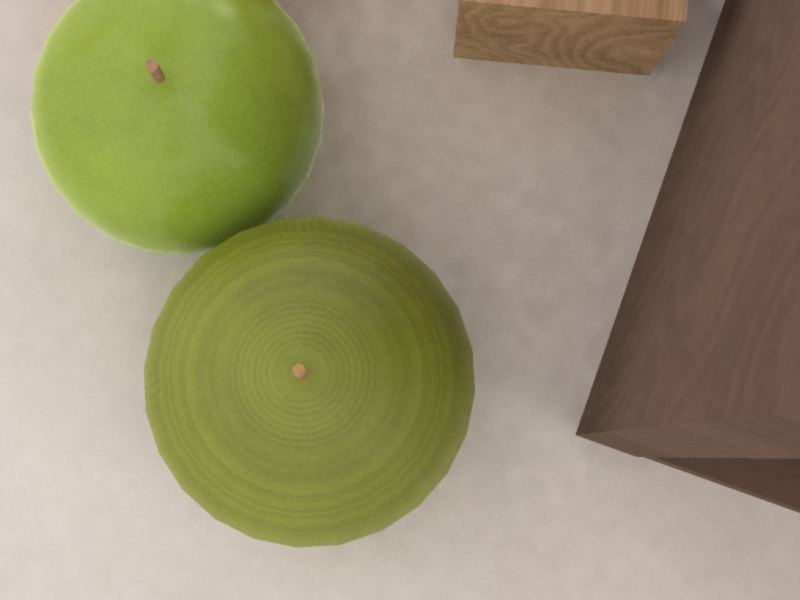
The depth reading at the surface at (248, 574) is 372 mm.
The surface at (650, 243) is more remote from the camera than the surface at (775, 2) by 64 mm.
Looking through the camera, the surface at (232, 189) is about 331 mm away.
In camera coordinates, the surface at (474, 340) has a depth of 377 mm.
